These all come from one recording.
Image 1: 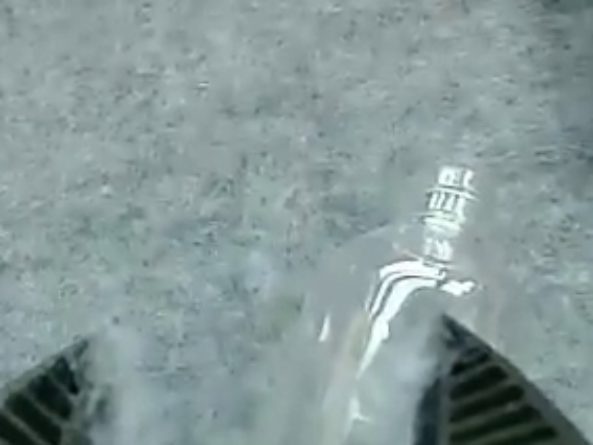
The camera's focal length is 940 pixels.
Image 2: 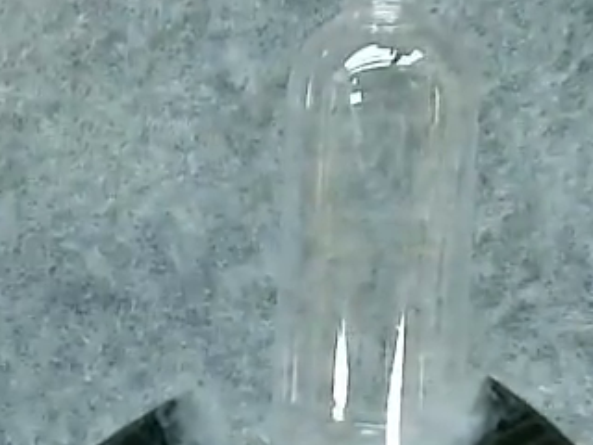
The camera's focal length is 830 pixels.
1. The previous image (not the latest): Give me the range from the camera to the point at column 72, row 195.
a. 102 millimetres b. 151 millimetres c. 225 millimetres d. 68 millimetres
c.
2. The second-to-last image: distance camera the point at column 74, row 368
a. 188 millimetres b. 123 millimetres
b.
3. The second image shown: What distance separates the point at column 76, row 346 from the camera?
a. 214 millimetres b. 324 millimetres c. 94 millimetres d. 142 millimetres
a.
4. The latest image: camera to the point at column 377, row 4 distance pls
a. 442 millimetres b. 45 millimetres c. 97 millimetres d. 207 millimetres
d.
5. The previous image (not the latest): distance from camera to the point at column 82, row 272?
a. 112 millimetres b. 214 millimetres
b.
